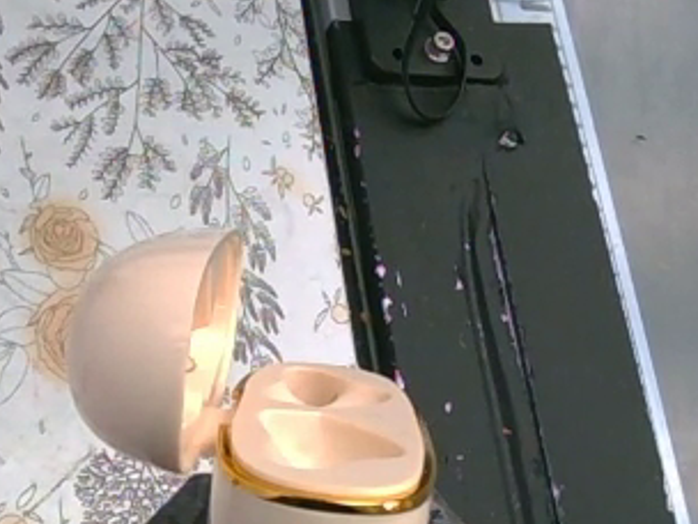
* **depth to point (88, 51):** 42.1 cm
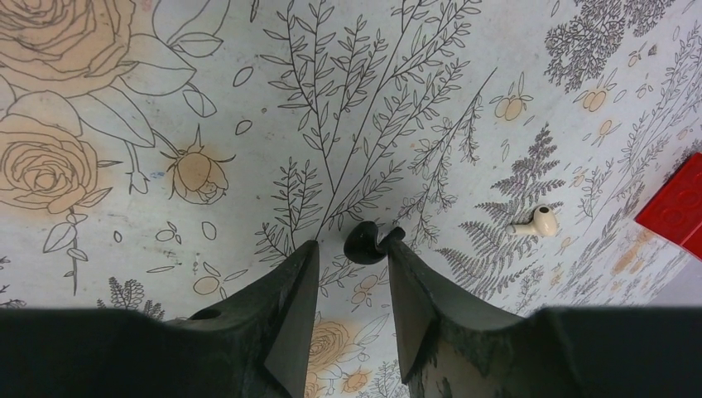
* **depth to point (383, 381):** 24.1 cm
